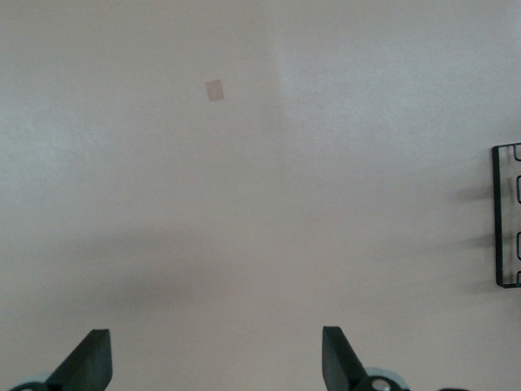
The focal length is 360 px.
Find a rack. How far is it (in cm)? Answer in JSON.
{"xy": [513, 214], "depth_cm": 55.8}
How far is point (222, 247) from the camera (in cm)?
57.6
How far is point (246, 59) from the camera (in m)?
0.542
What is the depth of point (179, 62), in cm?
54.5
